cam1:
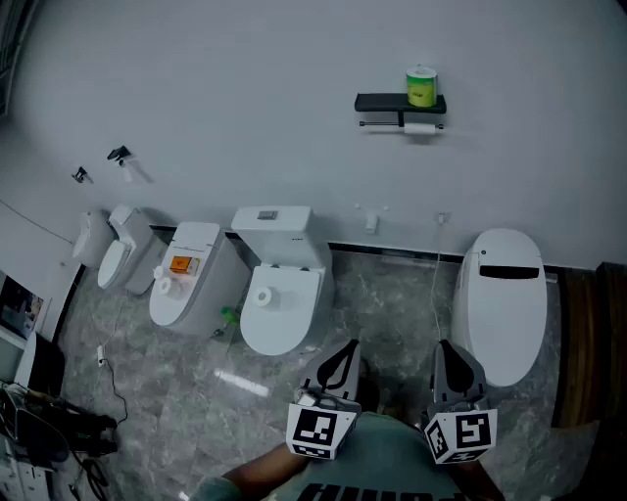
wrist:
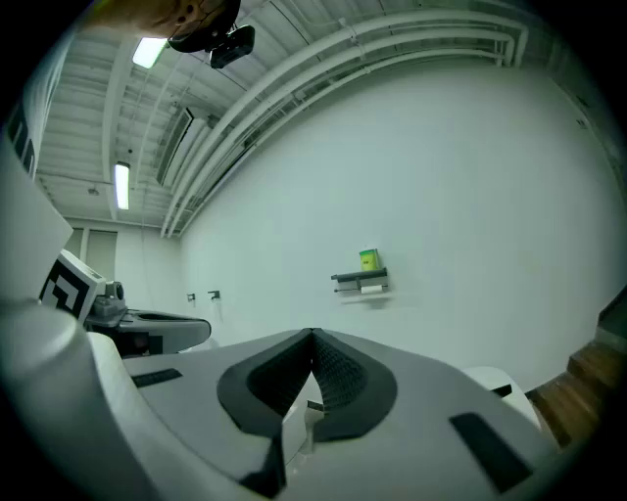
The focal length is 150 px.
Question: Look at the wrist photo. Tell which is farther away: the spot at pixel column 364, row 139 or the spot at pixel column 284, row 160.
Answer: The spot at pixel column 284, row 160

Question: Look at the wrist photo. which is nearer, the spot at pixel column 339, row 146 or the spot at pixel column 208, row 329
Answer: The spot at pixel column 208, row 329

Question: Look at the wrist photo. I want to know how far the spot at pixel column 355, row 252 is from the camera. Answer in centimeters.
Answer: 84.3 cm

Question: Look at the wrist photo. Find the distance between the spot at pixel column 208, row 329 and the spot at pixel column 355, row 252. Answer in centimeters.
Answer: 79.1 cm

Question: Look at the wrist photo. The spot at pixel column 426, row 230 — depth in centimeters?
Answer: 64.9 cm

